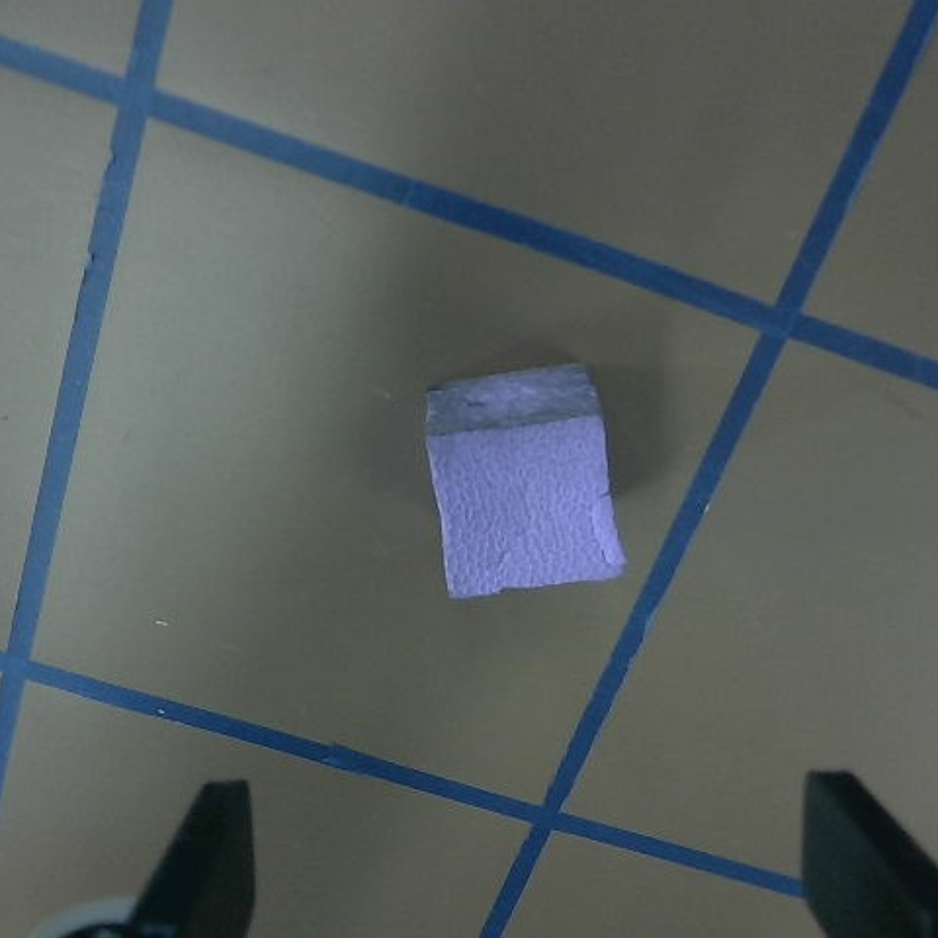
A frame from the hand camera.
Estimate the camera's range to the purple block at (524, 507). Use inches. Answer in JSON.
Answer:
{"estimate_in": 11.2}
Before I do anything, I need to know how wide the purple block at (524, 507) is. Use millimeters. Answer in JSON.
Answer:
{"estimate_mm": 55}
